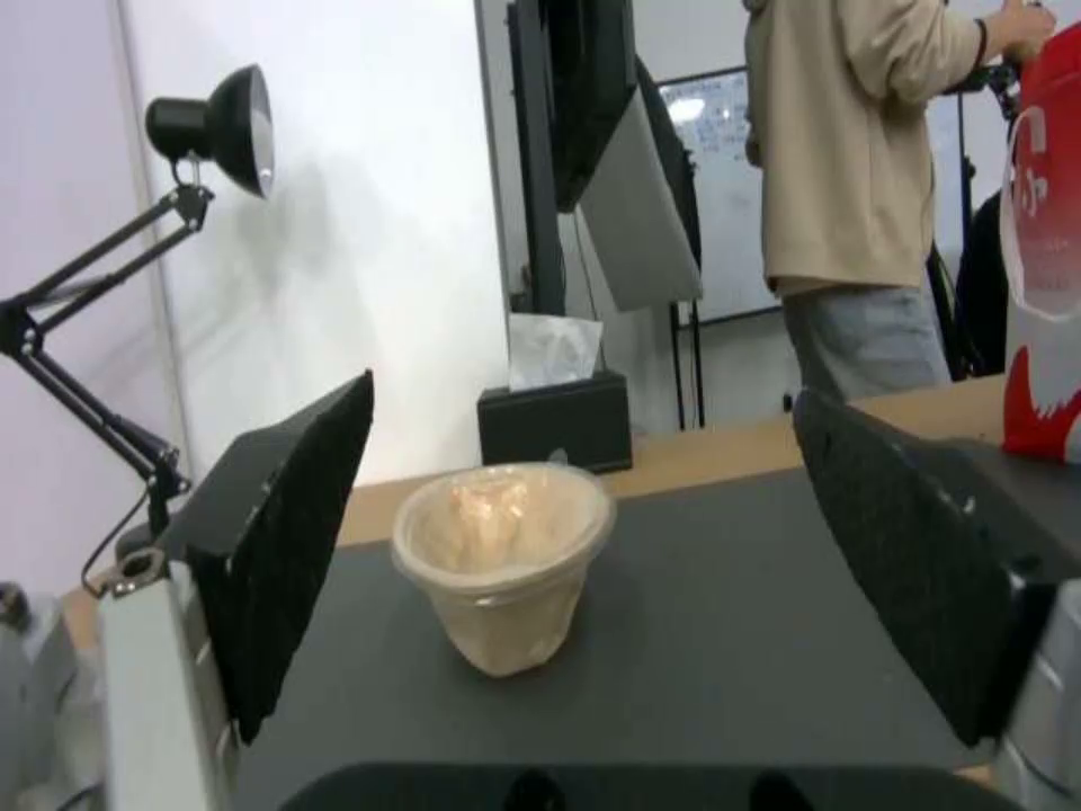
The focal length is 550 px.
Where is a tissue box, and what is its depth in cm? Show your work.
Position in the image: (575, 424)
Edge pixels: (481, 436), (629, 419)
Size in pixels = √((629 − 481)² + (436 − 419)²) = 149 px
True size ≈ 19.6 cm
Depth = focal length × true size / size in pixels = 550 × 19.6 / 149 = 72.3 cm
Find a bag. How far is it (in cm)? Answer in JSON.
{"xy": [1042, 201], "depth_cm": 45.5}
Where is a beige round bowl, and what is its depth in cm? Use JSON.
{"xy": [501, 542], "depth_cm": 45.1}
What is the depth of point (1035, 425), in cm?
51.7
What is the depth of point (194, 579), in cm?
7.6
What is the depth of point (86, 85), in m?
0.81
